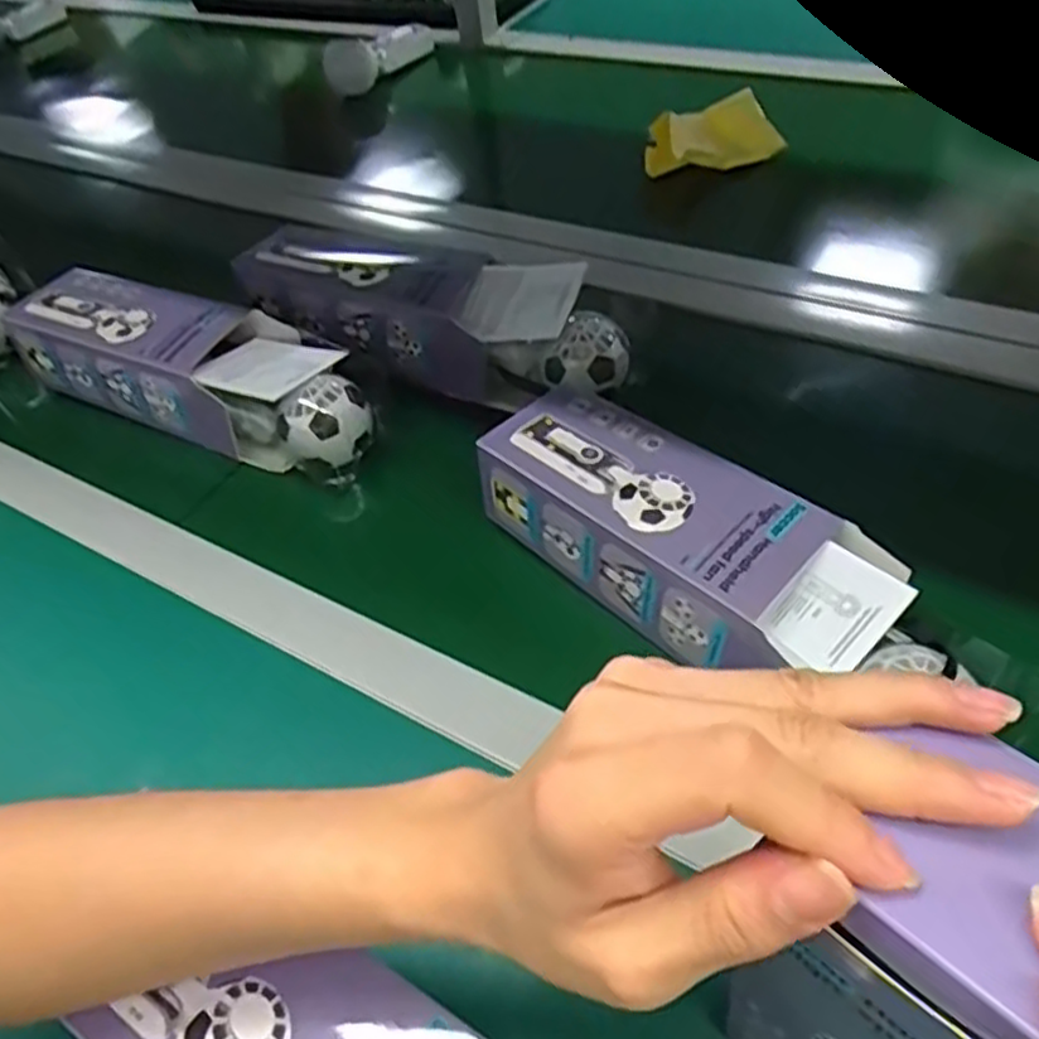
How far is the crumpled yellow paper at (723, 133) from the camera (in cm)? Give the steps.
Edge pixels: (645, 172), (779, 132)
Physical size ≈ 13.1 cm
Apparent size = √((779 − 645)² + (172 − 132)²) = 140 px
Focal length ≈ 840 px
Distance = focal length × physical size / apparent size = 840 × 13.1 / 140 = 78.6 cm
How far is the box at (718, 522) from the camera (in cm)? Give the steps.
Edge pixels: (477, 441), (873, 649)
Physical size ≈ 24.8 cm
Apparent size = √((873 − 477)² + (649 − 441)²) = 447 px
Distance = focal length × physical size / apparent size = 840 × 24.8 / 447 = 46.6 cm
